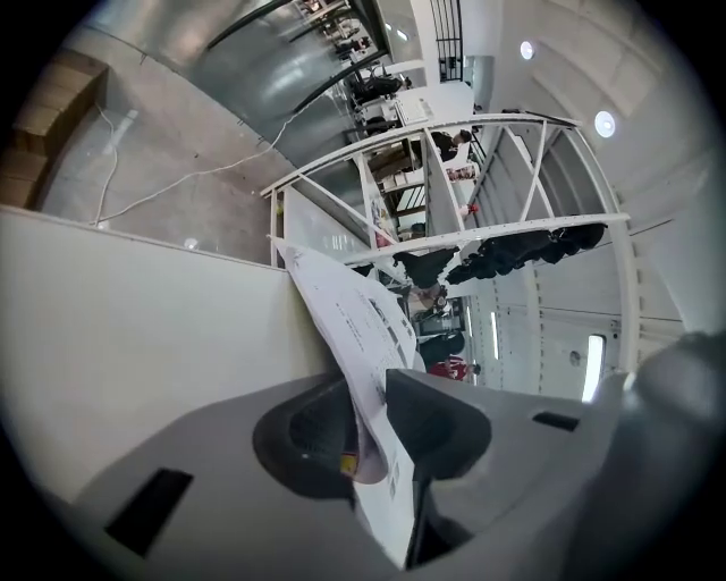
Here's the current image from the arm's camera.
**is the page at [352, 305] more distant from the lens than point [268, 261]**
Nope.

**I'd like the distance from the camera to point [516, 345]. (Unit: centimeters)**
Approx. 300 centimeters.

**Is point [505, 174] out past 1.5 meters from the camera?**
Nope.

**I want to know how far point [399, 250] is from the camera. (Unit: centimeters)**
Approx. 62 centimeters.

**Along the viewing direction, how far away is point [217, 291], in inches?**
Approx. 2 inches.

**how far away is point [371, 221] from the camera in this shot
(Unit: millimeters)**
Approx. 684 millimeters.

